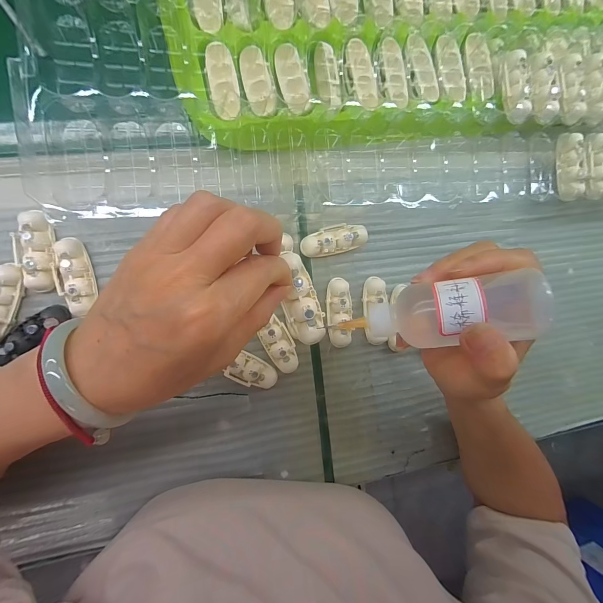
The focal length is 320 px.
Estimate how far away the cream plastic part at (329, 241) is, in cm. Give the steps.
Endpoints: (300, 249), (367, 231)
True size ≈ 6.5 cm
Size in pixels = sqrt((367 - 300)^2 + (249 - 231)^2) = 69 px
Depth = focal length * true size / size in pixels = 320 * 6.5 / 69 = 30.1 cm
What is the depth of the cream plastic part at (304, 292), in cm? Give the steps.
Endpoints: (283, 252), (313, 345)
True size ≈ 6.5 cm
Size in pixels = sqrt((313 - 283)^2 + (345 - 252)^2) = 98 px
Depth = focal length * true size / size in pixels = 320 * 6.5 / 98 = 21.2 cm
